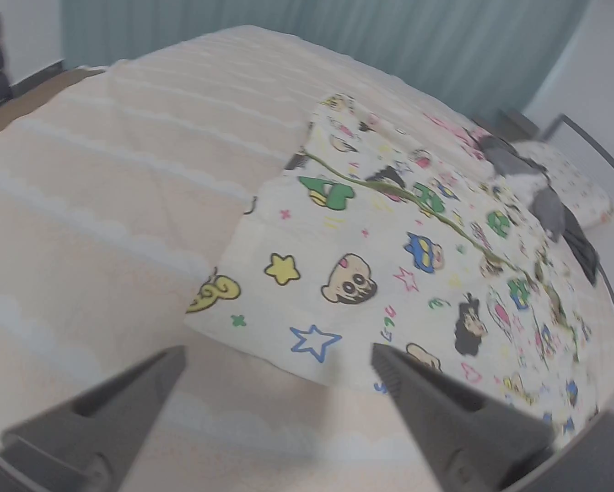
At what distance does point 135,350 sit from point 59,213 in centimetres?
11.7

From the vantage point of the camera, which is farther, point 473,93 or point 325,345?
point 473,93

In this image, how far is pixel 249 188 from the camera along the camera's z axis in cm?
19.3

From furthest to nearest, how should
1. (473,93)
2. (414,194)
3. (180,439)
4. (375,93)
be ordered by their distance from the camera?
(473,93)
(375,93)
(414,194)
(180,439)

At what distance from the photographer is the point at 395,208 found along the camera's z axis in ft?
0.780

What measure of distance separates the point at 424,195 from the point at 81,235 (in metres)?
0.350

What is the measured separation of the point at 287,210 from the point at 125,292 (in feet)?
0.427

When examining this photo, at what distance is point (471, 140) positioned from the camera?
2.146 ft

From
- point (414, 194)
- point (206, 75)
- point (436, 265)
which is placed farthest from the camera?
point (206, 75)

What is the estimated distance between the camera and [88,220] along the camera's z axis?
121mm

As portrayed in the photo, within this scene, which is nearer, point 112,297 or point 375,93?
point 112,297

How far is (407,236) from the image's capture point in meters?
0.220

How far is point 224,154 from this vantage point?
0.689ft

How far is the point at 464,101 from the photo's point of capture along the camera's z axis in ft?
4.492

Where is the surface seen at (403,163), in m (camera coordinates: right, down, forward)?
(0.141, -0.116, 0.323)

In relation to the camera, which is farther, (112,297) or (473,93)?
(473,93)

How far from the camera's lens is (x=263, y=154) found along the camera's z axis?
0.756 feet

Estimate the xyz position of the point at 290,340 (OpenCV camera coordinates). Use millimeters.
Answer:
(-8, 52, 126)

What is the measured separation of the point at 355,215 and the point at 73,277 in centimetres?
21.8

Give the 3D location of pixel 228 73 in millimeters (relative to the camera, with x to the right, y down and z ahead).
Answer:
(-136, -311, 350)

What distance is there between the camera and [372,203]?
22.8 centimetres

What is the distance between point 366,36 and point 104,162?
1.513m

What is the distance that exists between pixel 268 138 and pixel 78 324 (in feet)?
0.813
